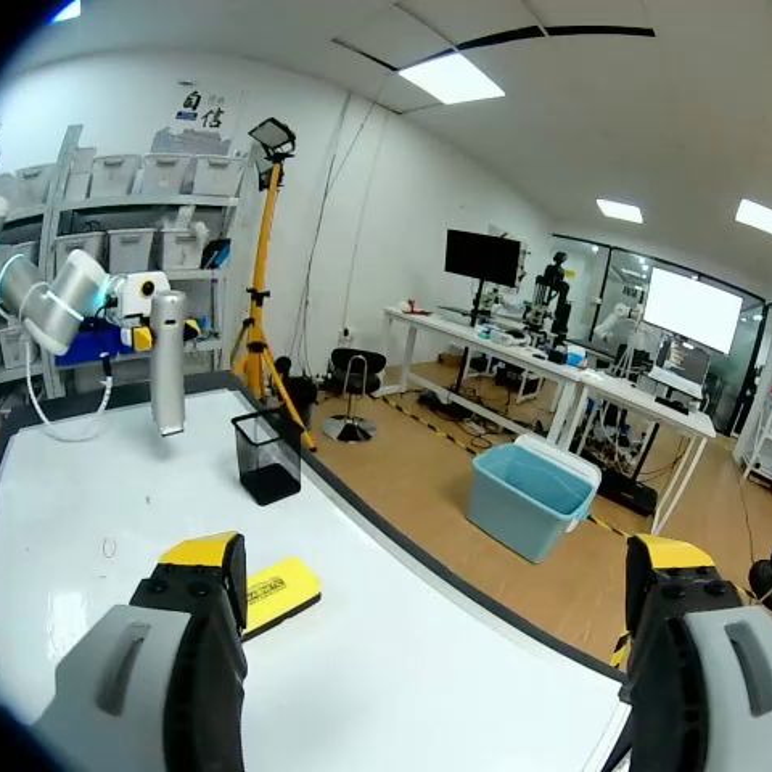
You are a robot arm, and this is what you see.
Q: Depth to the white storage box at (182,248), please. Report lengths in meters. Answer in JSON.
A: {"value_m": 1.320}
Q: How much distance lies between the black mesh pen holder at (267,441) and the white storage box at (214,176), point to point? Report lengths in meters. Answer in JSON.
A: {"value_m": 1.775}
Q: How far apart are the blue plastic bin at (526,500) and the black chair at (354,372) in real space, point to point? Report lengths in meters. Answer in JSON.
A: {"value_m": 1.155}
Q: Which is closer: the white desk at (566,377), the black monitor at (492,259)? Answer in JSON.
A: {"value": "white desk"}
